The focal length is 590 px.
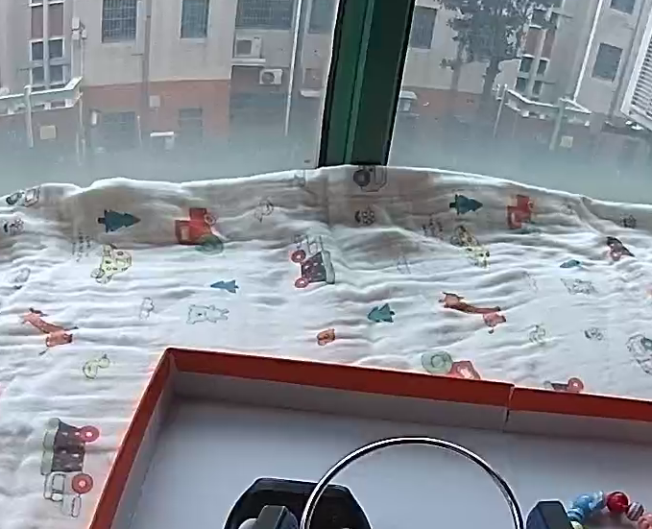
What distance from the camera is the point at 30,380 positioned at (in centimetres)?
30.8

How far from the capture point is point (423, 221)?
47.6 cm

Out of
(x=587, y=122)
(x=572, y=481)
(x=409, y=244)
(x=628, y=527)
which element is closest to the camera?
(x=628, y=527)

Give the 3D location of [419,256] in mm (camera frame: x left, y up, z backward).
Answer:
(-70, 6, -443)

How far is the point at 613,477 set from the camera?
278 mm

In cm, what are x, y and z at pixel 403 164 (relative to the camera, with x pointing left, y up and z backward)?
(-6.6, 8.8, -51.2)

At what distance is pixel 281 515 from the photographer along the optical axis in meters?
0.11

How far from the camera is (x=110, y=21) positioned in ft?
1.35

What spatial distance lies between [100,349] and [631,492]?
31.5 cm

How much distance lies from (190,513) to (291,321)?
152 millimetres

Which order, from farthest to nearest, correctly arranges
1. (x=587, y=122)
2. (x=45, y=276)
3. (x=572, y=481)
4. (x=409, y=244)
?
(x=587, y=122), (x=409, y=244), (x=45, y=276), (x=572, y=481)

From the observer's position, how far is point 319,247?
16.76 inches

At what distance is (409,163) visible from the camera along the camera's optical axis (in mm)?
514

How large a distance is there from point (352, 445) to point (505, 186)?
12.19 inches

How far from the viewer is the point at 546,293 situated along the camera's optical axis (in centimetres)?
43.0

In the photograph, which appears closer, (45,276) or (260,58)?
(45,276)

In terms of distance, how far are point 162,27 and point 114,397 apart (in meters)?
0.28

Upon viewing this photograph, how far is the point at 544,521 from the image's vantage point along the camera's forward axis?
0.325ft

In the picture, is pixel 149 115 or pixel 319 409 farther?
pixel 149 115

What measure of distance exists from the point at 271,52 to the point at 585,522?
0.40 meters

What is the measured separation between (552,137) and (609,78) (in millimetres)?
85

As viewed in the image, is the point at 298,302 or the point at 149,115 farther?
the point at 149,115

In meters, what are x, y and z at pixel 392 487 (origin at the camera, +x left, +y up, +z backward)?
(-0.031, -0.107, -0.269)
